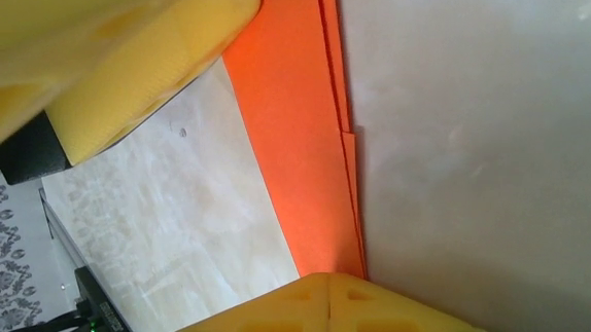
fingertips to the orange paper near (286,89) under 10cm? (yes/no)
yes
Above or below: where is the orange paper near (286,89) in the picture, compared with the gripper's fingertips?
above
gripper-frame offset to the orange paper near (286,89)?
1.0cm left; 4.4cm up; 1.6cm forward
